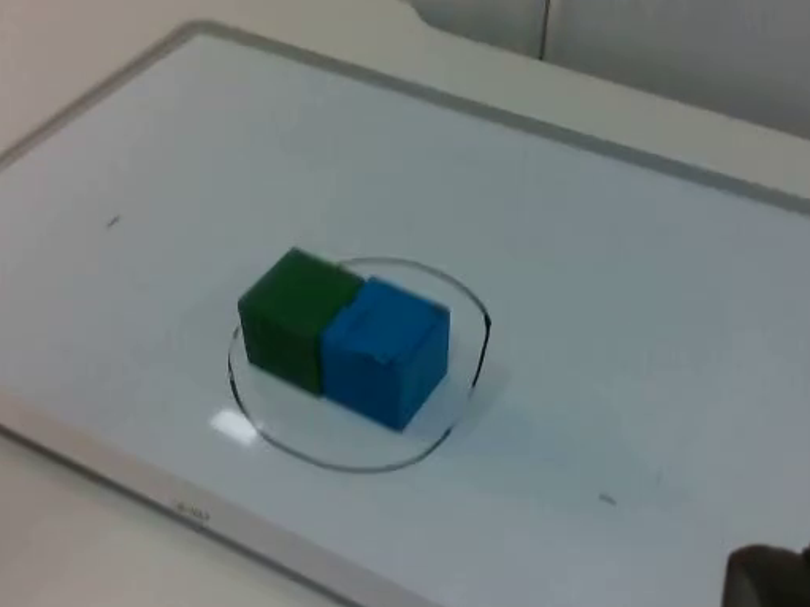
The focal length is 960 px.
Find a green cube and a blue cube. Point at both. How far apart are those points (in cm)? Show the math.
Green cube: pixel (289, 308), depth ≈ 49.9 cm
Blue cube: pixel (384, 349), depth ≈ 47.8 cm
Gap in the image plane ≈ 5.4 cm
Depth gap = 49.9 - 47.8 = 2.1 cm
Straight-line distance = sqrt(gap in the image plane^2 + depth gap^2) = sqrt(5.4^2 + 2.1^2) = 5.8 cm
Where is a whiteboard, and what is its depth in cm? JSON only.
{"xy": [690, 397], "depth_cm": 53.0}
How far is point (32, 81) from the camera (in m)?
0.74
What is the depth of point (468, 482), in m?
0.49
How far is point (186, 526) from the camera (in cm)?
47.2
